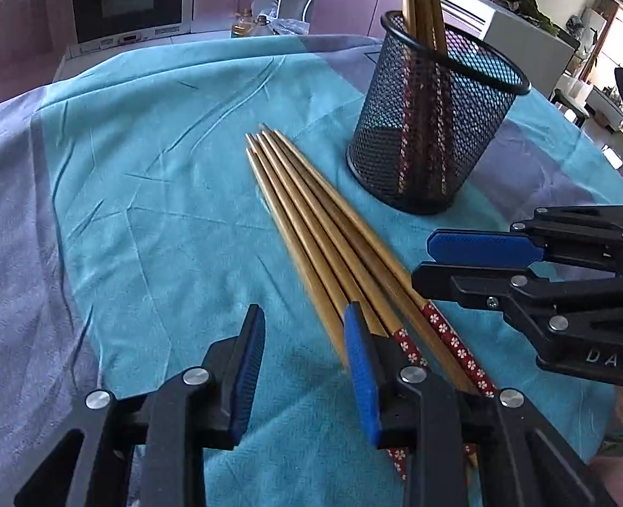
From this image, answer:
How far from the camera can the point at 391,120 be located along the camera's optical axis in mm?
161

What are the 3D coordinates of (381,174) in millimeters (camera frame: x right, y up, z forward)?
(40, 45, 183)

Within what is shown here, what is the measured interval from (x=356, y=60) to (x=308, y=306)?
272 mm

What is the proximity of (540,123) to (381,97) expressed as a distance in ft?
1.053

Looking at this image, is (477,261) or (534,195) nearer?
(477,261)

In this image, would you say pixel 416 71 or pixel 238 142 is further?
pixel 238 142

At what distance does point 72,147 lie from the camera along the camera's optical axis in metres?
0.164

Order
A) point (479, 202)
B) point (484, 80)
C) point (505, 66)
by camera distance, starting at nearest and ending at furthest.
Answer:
point (484, 80) → point (505, 66) → point (479, 202)

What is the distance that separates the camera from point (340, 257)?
0.525 ft

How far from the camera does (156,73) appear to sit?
21.5cm

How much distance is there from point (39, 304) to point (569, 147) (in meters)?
0.535

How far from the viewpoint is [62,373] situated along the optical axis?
10.2cm

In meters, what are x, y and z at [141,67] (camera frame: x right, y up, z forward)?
(-0.139, 0.149, 0.214)

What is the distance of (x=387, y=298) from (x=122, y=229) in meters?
0.134

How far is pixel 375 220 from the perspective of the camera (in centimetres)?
18.2

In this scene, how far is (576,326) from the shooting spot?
78 mm

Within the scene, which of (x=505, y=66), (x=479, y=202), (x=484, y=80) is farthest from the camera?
(x=479, y=202)

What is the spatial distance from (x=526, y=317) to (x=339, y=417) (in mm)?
79

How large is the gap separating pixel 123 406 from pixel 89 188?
13.8cm

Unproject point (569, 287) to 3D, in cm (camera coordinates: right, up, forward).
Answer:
(9.3, -1.4, 9.3)

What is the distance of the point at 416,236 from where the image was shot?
7.14 inches

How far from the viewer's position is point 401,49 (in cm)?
13.0

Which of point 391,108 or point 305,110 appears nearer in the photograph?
point 391,108
